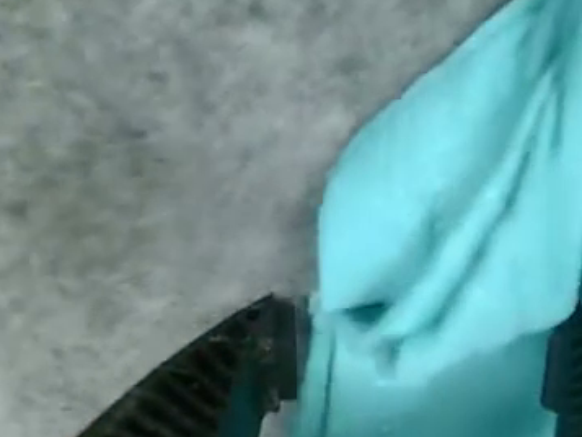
- Where along the depth axis is the spot at pixel <33, 426>, counting from the camera? Give it in m.
- 0.142 m
- Please compare the spot at pixel <475, 113> and the spot at pixel <69, 379> and say which is nearer to the camera.
- The spot at pixel <475, 113>
- the depth at the spot at pixel <199, 263>? Give it in m.
- 0.122 m
- Determine whether the spot at pixel <379, 330> is positioned at a distance of less than 0.17 m from the camera.
- Yes
- Let me know the depth of the spot at pixel <258, 292>. Give it in m.
- 0.123 m
- what depth is the spot at pixel <396, 372> at
Give it in m.
- 0.120 m
- Give an estimate of the distance between the spot at pixel <69, 379> and the spot at pixel <199, 263>. Give it in m.
- 0.036 m
